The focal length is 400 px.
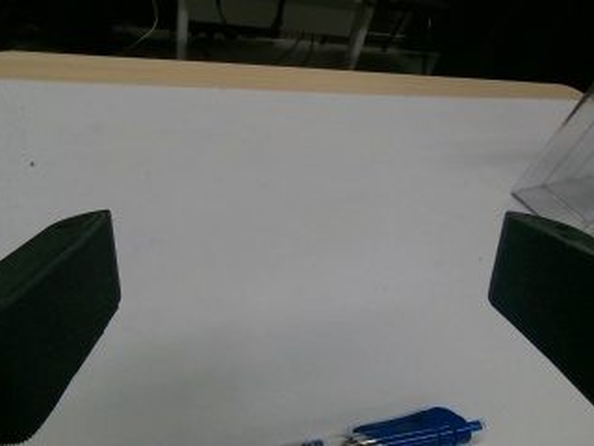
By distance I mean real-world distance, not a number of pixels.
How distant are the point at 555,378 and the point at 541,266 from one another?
0.567 feet

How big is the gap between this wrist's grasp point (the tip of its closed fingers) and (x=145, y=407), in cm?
11.2

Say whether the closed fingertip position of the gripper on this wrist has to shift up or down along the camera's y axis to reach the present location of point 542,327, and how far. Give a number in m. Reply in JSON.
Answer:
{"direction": "down", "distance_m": 0.021}

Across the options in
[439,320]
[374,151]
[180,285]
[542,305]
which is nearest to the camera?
[542,305]

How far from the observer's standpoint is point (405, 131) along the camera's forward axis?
15.12 inches

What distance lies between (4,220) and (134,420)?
0.441 feet

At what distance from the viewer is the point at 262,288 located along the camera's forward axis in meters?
0.218

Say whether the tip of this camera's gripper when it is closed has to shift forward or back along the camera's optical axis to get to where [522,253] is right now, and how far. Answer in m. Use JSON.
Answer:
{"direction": "back", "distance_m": 0.018}

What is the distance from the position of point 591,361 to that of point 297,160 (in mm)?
251

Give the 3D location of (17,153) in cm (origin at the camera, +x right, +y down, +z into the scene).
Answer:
(-17.8, -4.5, 24.8)

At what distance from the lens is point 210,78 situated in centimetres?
41.3

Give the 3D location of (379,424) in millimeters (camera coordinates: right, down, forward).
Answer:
(35, 87, 174)

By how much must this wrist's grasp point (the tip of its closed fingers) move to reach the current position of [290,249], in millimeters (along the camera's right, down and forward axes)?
(-9, 14, 131)

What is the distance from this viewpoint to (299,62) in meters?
1.853

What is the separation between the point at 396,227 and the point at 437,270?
0.040 meters

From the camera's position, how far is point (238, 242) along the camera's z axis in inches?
9.36

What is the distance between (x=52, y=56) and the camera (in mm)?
379

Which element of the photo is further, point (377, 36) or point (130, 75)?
point (377, 36)

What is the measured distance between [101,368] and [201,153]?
0.550 ft

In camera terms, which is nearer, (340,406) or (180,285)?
(340,406)

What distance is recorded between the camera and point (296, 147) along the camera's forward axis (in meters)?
0.324

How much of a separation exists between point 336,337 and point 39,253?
0.163 meters

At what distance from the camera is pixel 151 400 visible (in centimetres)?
16.5

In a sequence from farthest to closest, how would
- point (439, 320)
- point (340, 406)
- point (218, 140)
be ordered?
1. point (218, 140)
2. point (439, 320)
3. point (340, 406)

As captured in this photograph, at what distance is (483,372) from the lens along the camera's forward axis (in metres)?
0.212

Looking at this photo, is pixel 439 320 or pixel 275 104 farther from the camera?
pixel 275 104

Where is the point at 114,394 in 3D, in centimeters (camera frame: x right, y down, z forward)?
(-7.6, 7.1, 16.2)
